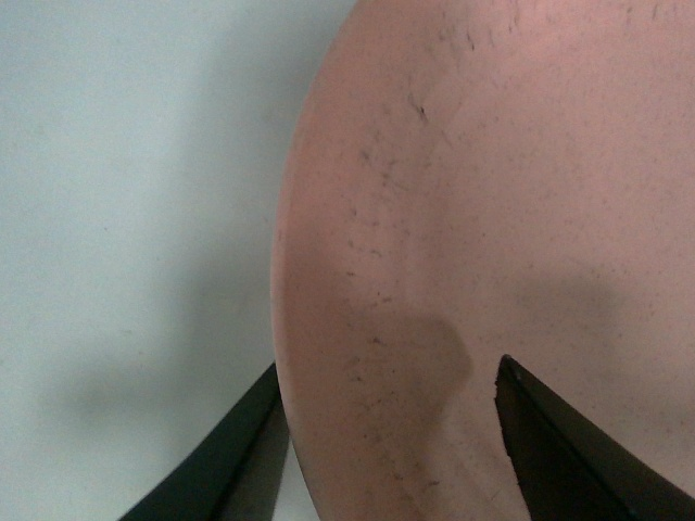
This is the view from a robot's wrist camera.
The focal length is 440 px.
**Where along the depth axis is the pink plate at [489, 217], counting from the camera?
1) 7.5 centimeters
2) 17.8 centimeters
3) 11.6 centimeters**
3)

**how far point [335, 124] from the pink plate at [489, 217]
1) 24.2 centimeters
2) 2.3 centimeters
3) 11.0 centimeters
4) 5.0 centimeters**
4)

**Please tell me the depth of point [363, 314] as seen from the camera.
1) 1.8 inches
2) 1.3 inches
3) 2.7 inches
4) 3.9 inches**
4)

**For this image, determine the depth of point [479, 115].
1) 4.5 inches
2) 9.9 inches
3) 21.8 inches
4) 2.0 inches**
1)

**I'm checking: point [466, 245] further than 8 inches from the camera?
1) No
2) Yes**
1)

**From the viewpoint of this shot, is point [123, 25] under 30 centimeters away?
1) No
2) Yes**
2)

